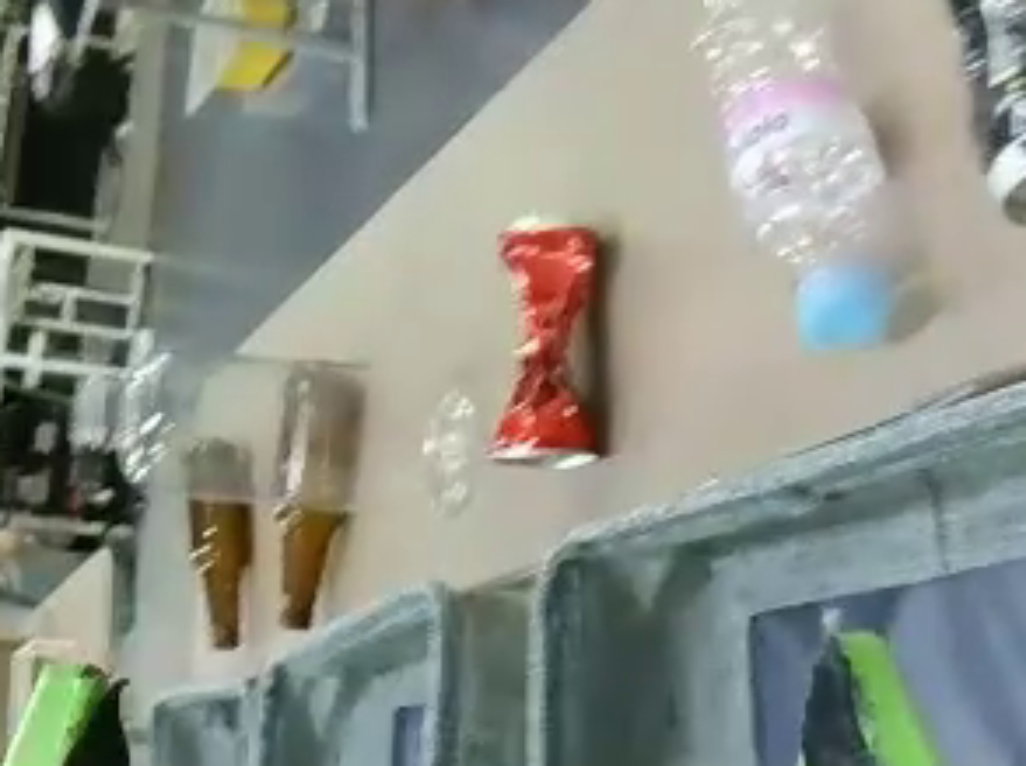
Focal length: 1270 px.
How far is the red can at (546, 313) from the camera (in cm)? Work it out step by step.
Actual size ≈ 11.7 cm
Edge pixels: (546, 225), (546, 459)
Size in pixels = 459 − 225 = 234 px
Distance from the camera = focal length × actual size / size in pixels = 1270 × 11.7 / 234 = 63.5 cm
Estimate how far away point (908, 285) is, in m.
0.438
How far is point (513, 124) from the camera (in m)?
0.753
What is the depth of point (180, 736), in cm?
106.0
